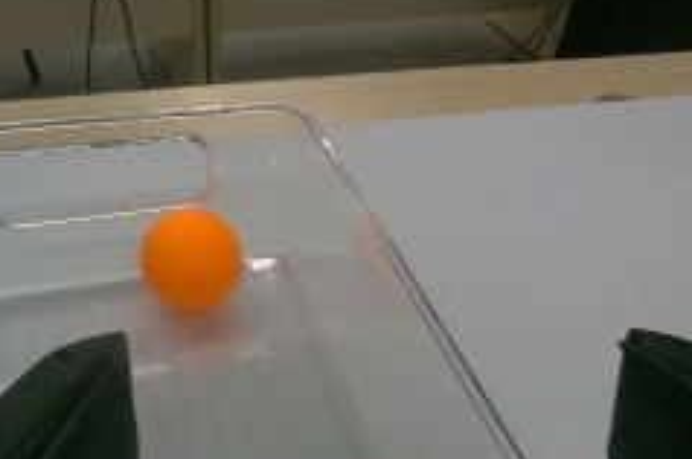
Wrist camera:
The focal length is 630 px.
The estimated width of the orange ping-pong ball is 4 centimeters.
The orange ping-pong ball lies at roughly 23 centimeters from the camera.
